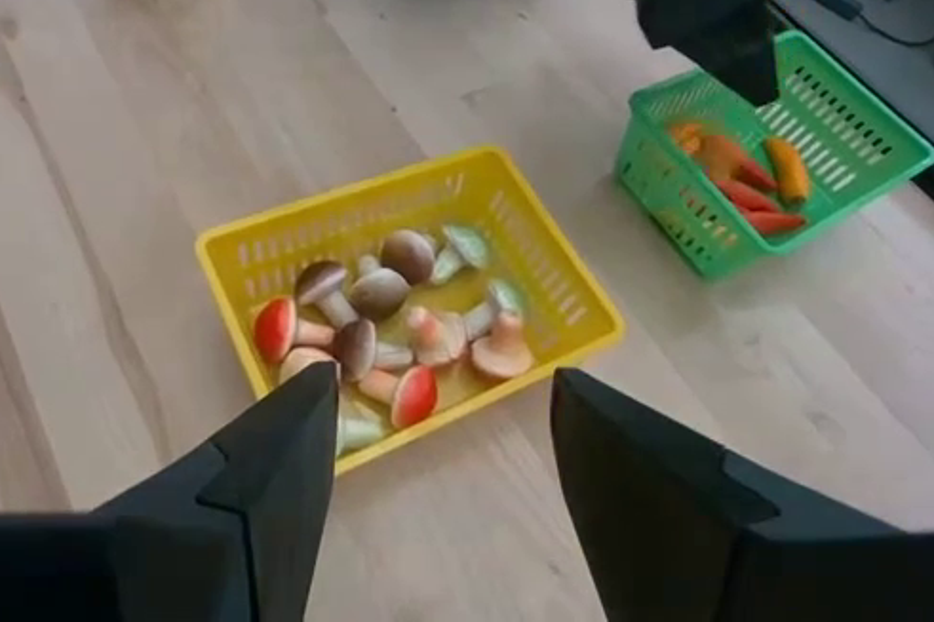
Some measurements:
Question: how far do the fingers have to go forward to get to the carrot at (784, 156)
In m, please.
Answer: 0.297

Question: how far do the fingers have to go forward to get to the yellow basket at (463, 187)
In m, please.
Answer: 0.210

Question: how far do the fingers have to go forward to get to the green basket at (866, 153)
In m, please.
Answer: 0.279

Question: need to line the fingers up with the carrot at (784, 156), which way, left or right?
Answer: right

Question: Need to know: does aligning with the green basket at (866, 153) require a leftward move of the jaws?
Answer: No

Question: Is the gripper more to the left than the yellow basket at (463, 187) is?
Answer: Yes

